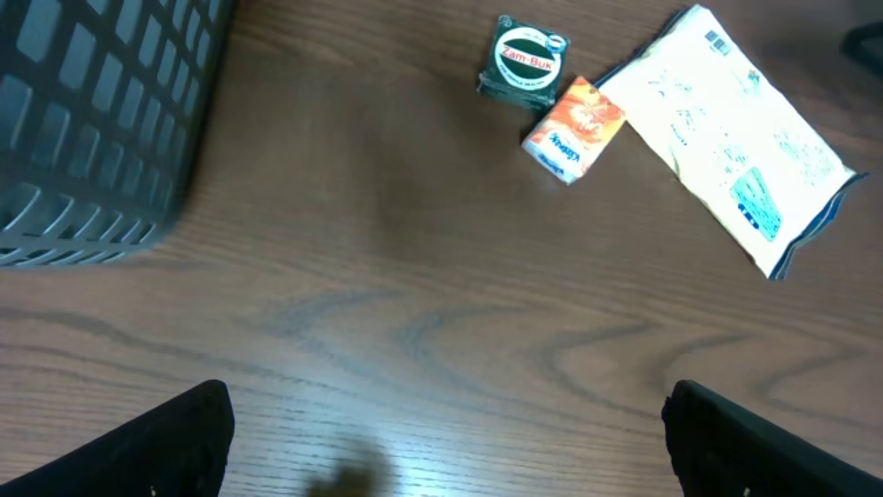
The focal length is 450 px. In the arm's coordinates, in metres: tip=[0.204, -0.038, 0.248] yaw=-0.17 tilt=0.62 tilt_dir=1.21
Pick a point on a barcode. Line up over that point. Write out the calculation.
Barcode: pixel (712, 36)
Going straight down, the gripper lands at: (398, 343)
Offset right in the picture ≈ 0.255 m
Offset up in the picture ≈ 0.255 m
Picture right, in the arm's axes = (cos(yaw), sin(yaw)) = (cos(-0.17), sin(-0.17)) = (0.986, -0.169)
Picture up, in the arm's axes = (-sin(yaw), cos(yaw)) = (0.169, 0.986)
Move = offset right × picture right + offset up × picture up = 0.255 × (0.986, -0.169) + 0.255 × (0.169, 0.986) = (0.295, 0.208) m
New position = tip + move = (0.204, -0.038) + (0.295, 0.208) = (0.499, 0.170) m
Length of the move = √(0.295² + 0.208²) = 0.361 m
Lined up already (within 0.02 m)? 0.361 ≥ 0.02, so no
